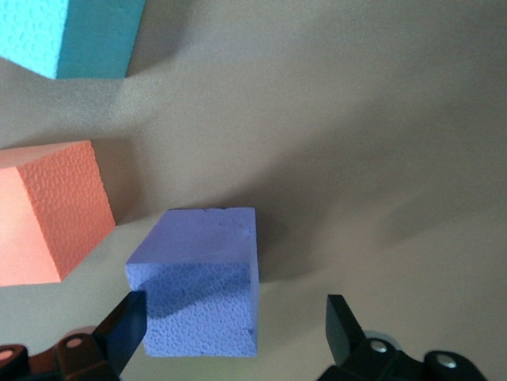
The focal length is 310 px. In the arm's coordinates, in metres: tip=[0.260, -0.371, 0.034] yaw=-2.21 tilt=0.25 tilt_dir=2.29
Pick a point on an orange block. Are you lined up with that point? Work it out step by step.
Orange block: at (55, 209)
Where the gripper would land: (236, 310)
Offset right in the picture ≈ -0.086 m
Offset up in the picture ≈ 0.058 m
Picture right, in the arm's axes = (cos(yaw), sin(yaw)) = (cos(-2.21), sin(-2.21)) = (-0.597, -0.803)
Picture up, in the arm's axes = (-sin(yaw), cos(yaw)) = (0.803, -0.597)
Move = offset right × picture right + offset up × picture up = -0.086 × (-0.597, -0.803) + 0.058 × (0.803, -0.597) = (0.098, 0.034) m
Target = tip + move = (0.260, -0.371) + (0.098, 0.034) = (0.358, -0.337) m
Distance to move = √(0.098² + 0.034²) = 0.104 m
Lined up (within 0.02 m)? 0.104 ≥ 0.02, so no
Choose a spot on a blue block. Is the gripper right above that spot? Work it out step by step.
Blue block: at (194, 266)
Where the gripper would land: (236, 310)
Offset right in the picture ≈ -0.016 m
Offset up in the picture ≈ 0.037 m
Picture right, in the arm's axes = (cos(yaw), sin(yaw)) = (cos(-2.21), sin(-2.21)) = (-0.597, -0.803)
Picture up, in the arm's axes = (-sin(yaw), cos(yaw)) = (0.803, -0.597)
Move = offset right × picture right + offset up × picture up = -0.016 × (-0.597, -0.803) + 0.037 × (0.803, -0.597) = (0.039, -0.009) m
Target = tip + move = (0.260, -0.371) + (0.039, -0.009) = (0.299, -0.380) m
Distance to move = √(0.039² + (-0.009)²) = 0.040 m
Lined up (within 0.02 m)? 0.040 ≥ 0.02, so no
